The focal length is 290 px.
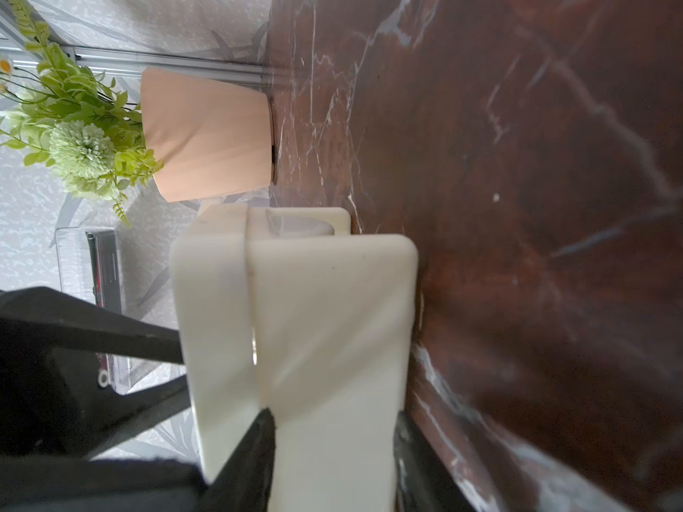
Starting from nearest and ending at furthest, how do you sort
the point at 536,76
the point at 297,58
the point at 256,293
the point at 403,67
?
1. the point at 536,76
2. the point at 256,293
3. the point at 403,67
4. the point at 297,58

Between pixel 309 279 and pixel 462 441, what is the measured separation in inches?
2.69

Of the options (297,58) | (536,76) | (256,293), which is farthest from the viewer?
(297,58)

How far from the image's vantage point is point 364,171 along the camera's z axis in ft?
0.486

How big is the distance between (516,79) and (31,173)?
0.814 m

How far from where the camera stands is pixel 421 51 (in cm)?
9.8

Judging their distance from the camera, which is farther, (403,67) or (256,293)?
(403,67)

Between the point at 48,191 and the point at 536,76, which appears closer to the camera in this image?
the point at 536,76

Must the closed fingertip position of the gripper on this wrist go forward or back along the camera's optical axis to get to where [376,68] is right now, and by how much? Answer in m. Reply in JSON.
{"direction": "forward", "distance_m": 0.034}

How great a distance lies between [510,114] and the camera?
69mm

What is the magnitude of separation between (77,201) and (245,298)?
720 millimetres

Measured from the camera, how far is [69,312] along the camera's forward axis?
0.326ft

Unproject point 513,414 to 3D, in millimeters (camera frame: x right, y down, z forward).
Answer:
(43, 37, 74)

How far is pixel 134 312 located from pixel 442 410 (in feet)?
2.406

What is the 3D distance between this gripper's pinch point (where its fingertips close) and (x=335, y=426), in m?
0.011

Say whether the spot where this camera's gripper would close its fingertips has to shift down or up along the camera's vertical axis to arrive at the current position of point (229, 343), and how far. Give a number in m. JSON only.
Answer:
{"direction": "up", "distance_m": 0.026}

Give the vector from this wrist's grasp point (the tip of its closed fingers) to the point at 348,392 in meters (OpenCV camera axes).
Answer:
(0.001, -0.007, 0.006)

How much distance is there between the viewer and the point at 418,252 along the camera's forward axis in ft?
0.354

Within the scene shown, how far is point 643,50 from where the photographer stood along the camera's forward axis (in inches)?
1.85

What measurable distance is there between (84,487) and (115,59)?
73.2 centimetres

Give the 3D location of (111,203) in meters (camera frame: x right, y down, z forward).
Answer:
(-0.489, -0.104, 0.591)

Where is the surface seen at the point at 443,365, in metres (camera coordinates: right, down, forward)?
(0.034, 0.035, 0.099)

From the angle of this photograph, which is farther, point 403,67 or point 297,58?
point 297,58

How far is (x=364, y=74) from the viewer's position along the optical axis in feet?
0.459

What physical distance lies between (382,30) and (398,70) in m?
0.024

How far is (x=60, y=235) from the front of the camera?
0.471 metres

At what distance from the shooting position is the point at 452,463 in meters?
0.098
